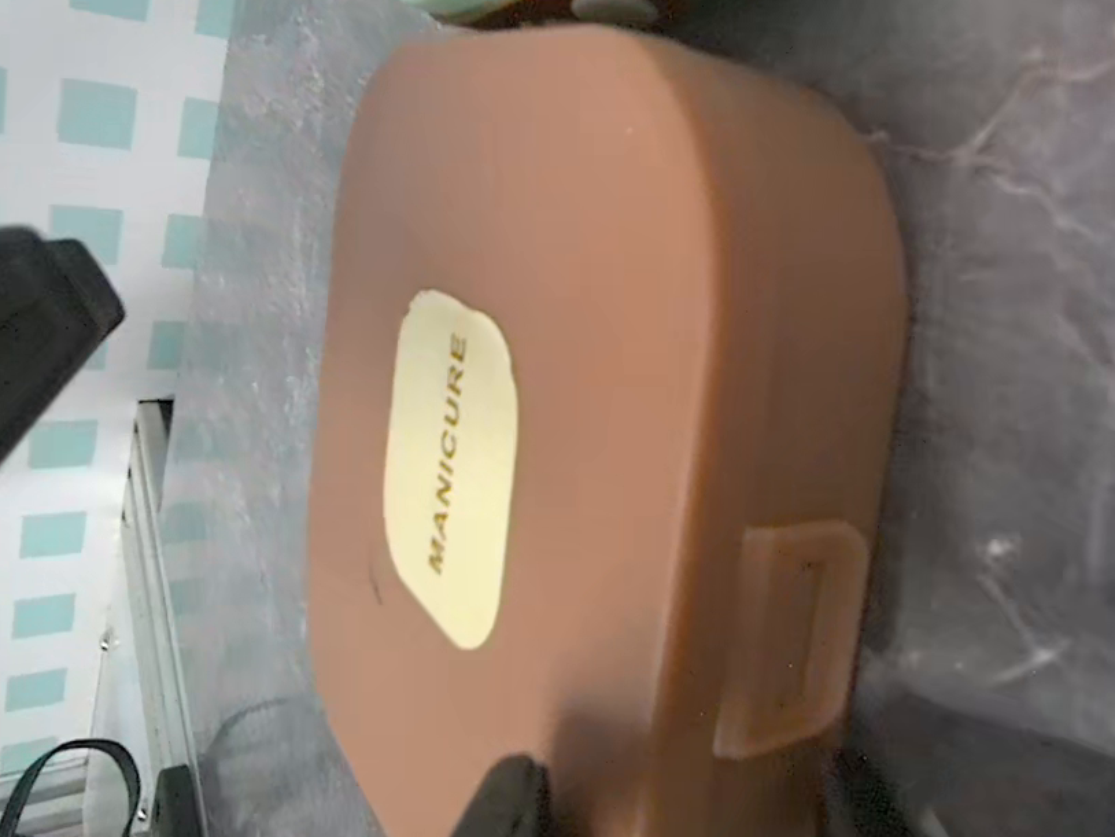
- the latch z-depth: 9.4 centimeters
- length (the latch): 2.2 centimeters
